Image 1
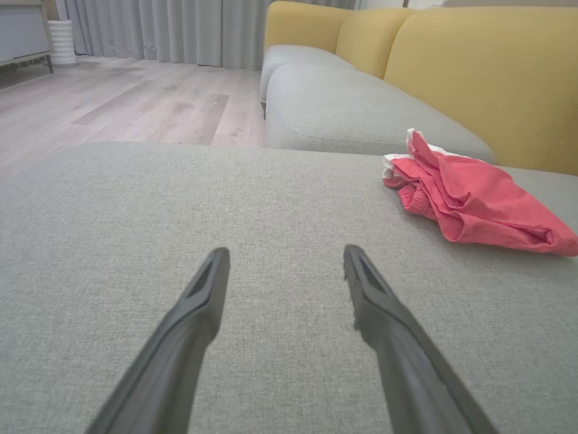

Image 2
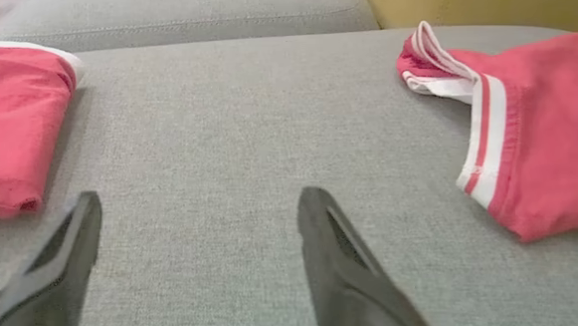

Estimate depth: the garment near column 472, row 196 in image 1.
About 262 millimetres

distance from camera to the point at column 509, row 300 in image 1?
About 239 millimetres

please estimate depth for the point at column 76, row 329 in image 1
About 184 millimetres

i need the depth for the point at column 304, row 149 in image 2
About 287 millimetres

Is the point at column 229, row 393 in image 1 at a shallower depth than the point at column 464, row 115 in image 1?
Yes

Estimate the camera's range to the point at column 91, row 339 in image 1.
About 180 millimetres

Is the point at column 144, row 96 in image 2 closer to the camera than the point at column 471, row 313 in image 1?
No

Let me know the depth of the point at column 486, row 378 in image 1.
About 188 millimetres

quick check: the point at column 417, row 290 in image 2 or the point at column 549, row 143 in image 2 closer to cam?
The point at column 417, row 290 in image 2

